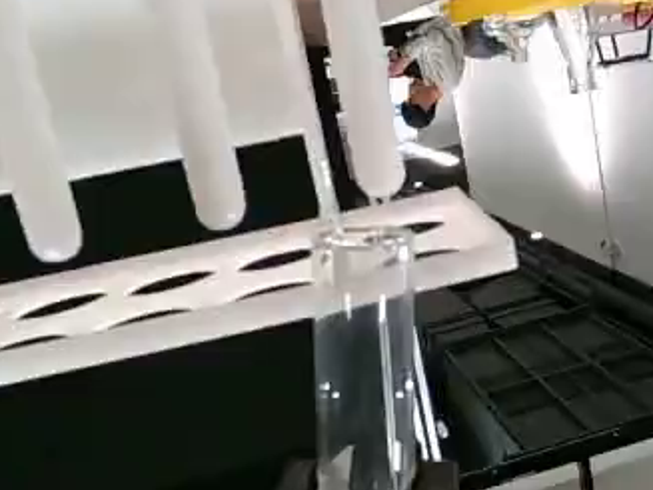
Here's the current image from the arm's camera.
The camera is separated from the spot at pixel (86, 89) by 18 cm.
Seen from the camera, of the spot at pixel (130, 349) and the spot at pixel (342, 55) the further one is the spot at pixel (130, 349).
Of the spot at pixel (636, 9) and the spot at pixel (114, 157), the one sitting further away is the spot at pixel (636, 9).
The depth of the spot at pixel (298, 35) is 18 cm.
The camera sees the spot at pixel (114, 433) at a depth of 142 cm.
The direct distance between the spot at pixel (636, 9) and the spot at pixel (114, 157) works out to 89 cm.
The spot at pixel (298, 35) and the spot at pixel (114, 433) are 135 cm apart.
